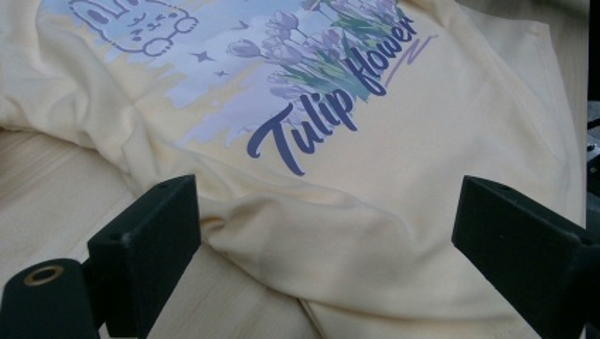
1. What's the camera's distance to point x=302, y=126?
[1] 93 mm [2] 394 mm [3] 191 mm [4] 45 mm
[3]
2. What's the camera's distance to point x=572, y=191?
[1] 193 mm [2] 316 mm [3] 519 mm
[1]
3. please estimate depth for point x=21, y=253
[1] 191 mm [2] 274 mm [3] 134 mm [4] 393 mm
[3]
